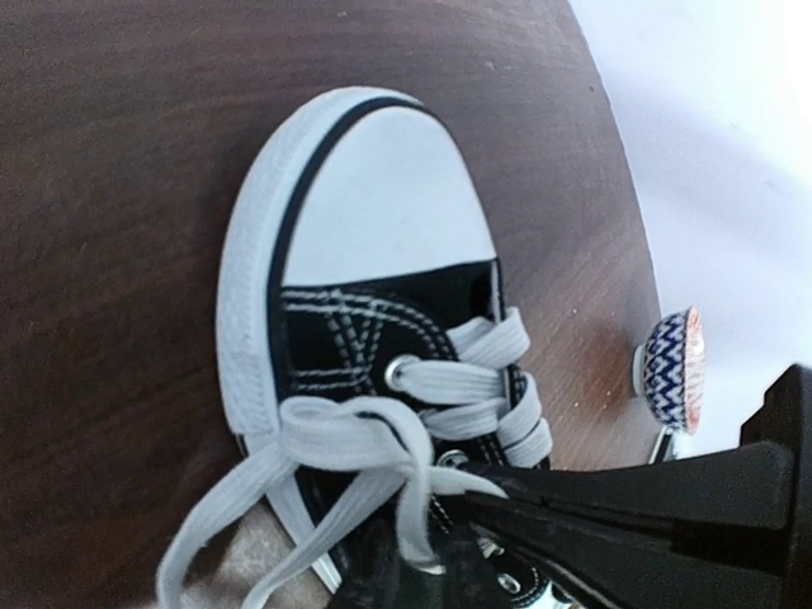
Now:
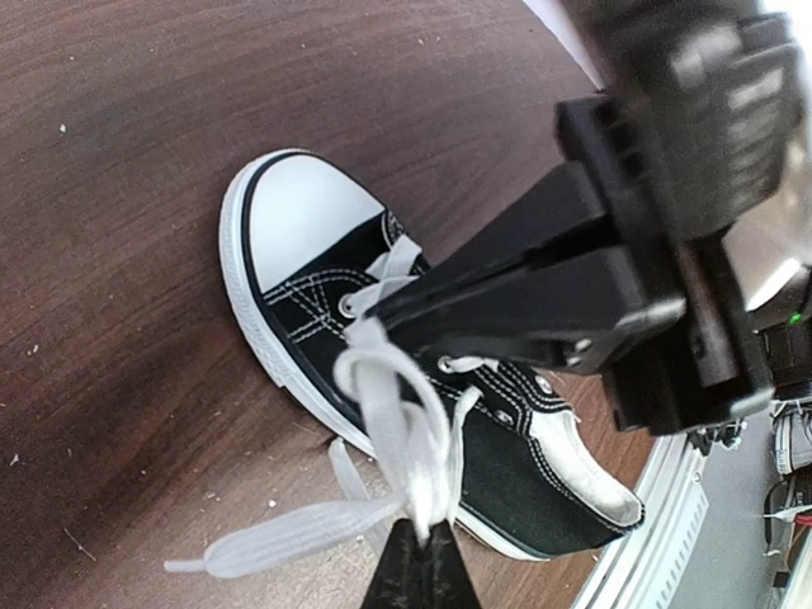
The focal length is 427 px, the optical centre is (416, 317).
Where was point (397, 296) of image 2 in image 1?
moved
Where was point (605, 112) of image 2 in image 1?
moved
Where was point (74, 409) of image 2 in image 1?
out of view
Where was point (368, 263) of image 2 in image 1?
moved
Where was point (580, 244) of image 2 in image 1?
moved
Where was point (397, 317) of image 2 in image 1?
moved
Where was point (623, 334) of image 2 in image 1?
moved
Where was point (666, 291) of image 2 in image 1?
moved
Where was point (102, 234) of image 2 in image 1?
out of view
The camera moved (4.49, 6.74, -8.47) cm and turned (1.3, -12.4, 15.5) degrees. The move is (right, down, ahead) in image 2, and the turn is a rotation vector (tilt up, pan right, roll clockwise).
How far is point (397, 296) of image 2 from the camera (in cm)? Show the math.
Same point in image 1: it moved, so can't triangulate
Depth by eye ≈ 12.3 cm
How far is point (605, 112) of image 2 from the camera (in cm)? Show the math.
Same point in image 1: it moved, so can't triangulate
Depth by eye ≈ 10.3 cm
